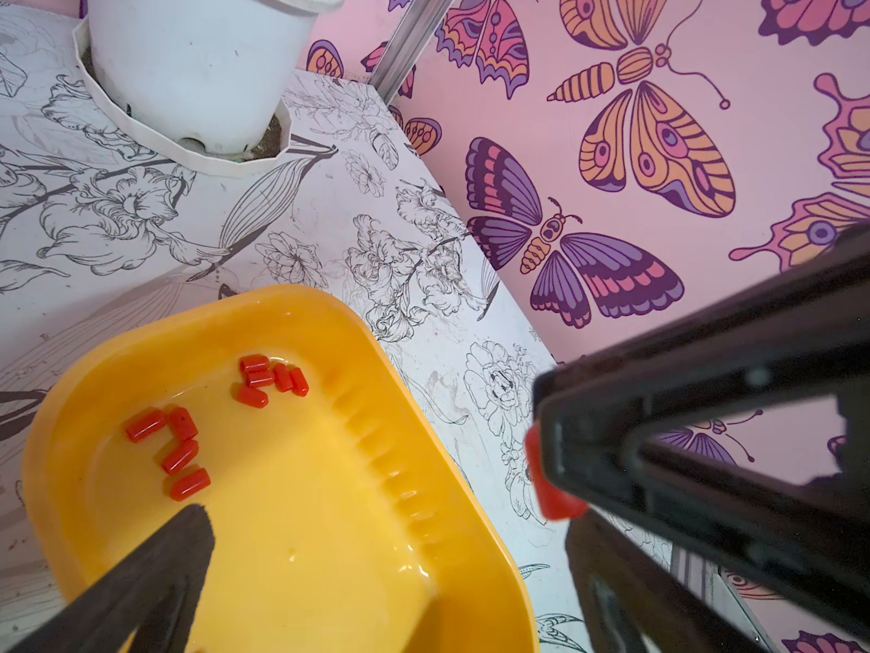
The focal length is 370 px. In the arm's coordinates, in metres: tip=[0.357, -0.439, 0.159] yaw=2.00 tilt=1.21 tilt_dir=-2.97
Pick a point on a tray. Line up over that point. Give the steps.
Tray: pixel (363, 559)
Where the gripper would land: (233, 577)
Error right in the picture ≈ 0.077 m
Error up in the picture ≈ 0.013 m
Picture right, in the arm's axes = (cos(yaw), sin(yaw)) = (cos(2.00), sin(2.00)) = (-0.416, 0.909)
Picture up, in the arm's axes = (-sin(yaw), cos(yaw)) = (-0.909, -0.416)
Move = error right × picture right + error up × picture up = 0.077 × (-0.416, 0.909) + 0.013 × (-0.909, -0.416) = (-0.044, 0.065) m
New position = tip + move = (0.357, -0.439) + (-0.044, 0.065) = (0.313, -0.374) m
Distance to move = √((-0.044)² + 0.065²) = 0.078 m
Lined up already (within 0.02 m)? 0.078 ≥ 0.02, so no
